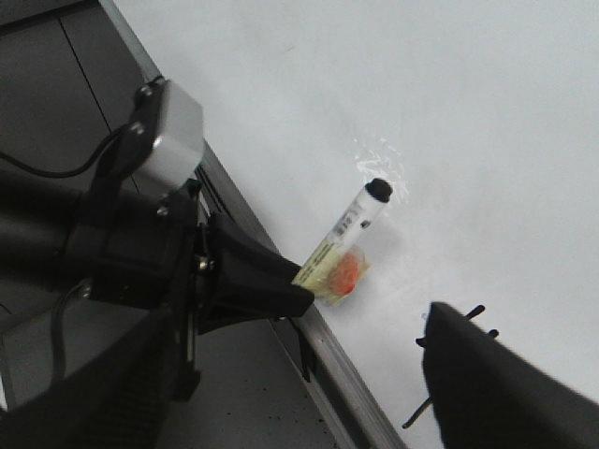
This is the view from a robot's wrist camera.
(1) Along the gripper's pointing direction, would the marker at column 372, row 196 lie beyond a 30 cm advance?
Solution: No
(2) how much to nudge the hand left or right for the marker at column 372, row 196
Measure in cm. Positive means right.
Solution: 3.9
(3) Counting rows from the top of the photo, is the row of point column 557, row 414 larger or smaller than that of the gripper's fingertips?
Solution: Larger
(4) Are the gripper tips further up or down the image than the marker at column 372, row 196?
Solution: Down
